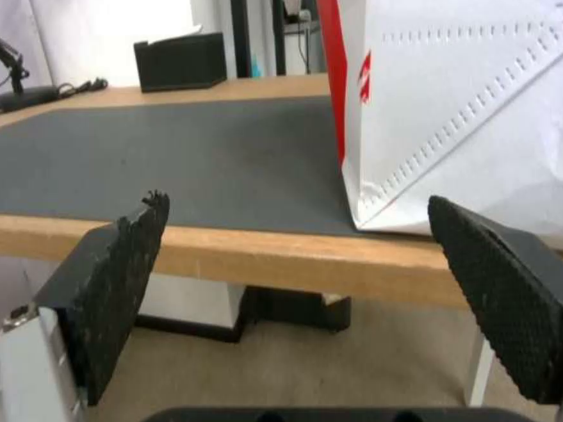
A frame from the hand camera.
Of the bag @ (465, 89) and the spot at (223, 210), the lower depth value goes to the bag @ (465, 89).
The spot at (221, 237) appears at a camera distance of 258 mm.
The camera is separated from the spot at (423, 98) by 195 mm.
The spot at (369, 385) is farther from the camera than the spot at (244, 262) by 806 mm.
From the lens, the spot at (187, 287) is about 1215 mm away.
The picture puts the spot at (472, 160) at a depth of 197 mm.
